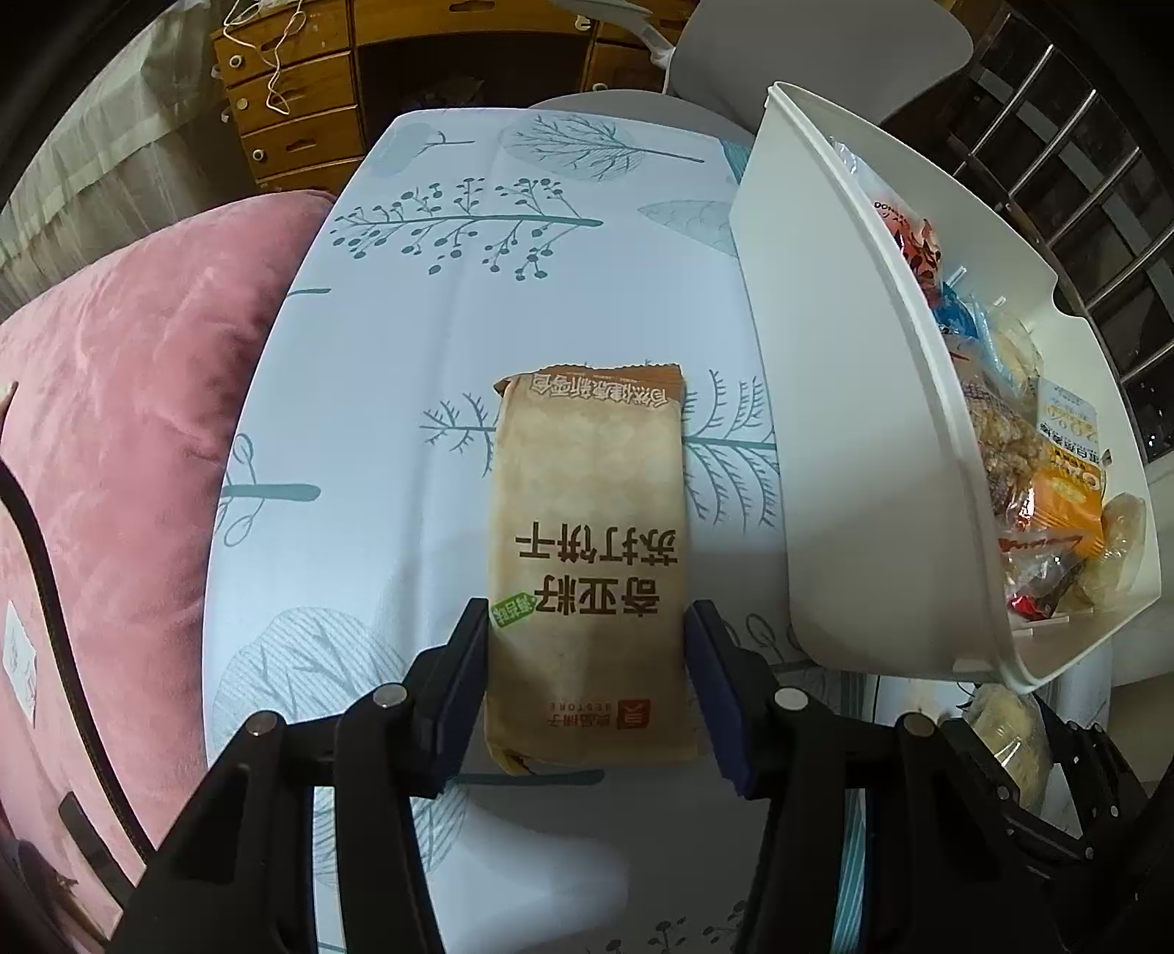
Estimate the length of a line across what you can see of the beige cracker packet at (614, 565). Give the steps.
Real size ~ 5.4 cm
Endpoints: (488, 570), (684, 563)
Apparent size = sqrt((684 - 488)**2 + (570 - 563)**2) = 196 px
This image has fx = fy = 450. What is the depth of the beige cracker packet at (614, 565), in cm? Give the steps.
Depth = focal length * real size / apparent size = 450 * 5.4 / 196 = 12.4 cm
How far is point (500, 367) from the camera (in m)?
0.153
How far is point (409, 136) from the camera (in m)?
0.200
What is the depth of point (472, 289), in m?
0.163
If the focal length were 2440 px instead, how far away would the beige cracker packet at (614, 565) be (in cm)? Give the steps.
Depth = focal length * real size / apparent size = 2440 * 5.4 / 196 = 67.2 cm
